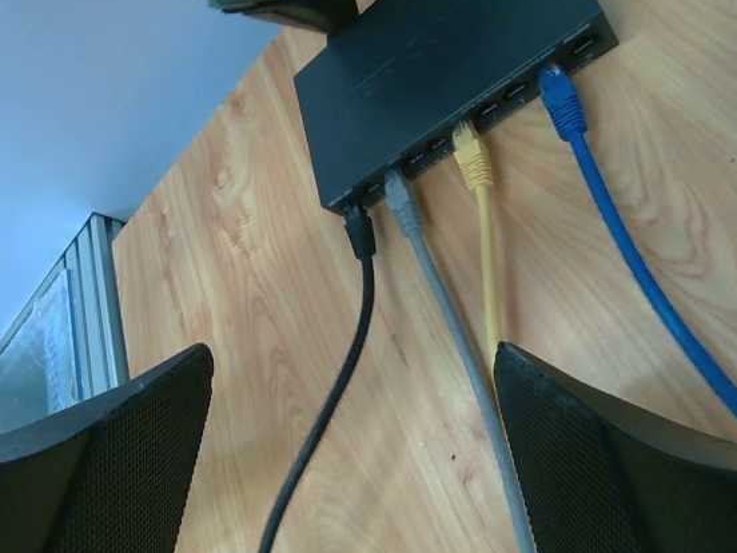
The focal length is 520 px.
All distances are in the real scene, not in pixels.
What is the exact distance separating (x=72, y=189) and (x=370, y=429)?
0.412 m

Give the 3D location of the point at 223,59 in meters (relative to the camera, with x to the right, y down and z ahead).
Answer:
(-0.126, -0.188, 0.448)

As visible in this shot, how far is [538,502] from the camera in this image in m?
0.116

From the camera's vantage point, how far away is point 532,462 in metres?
0.120

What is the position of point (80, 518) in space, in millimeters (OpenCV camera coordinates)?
(-45, 38, 78)

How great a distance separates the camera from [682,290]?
191 mm

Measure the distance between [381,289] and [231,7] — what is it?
6.44 inches

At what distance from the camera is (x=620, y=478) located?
80 mm

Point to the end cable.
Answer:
(361, 231)

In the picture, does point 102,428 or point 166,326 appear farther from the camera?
point 166,326

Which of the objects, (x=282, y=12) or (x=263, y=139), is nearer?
(x=282, y=12)

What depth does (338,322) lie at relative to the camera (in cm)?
29.4

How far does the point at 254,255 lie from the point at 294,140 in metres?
0.083

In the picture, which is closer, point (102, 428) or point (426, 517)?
point (102, 428)

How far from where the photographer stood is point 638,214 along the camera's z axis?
8.10 inches

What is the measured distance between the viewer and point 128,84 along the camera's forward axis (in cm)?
43.7

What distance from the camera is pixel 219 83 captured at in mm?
466

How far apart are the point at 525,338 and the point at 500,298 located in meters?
0.022
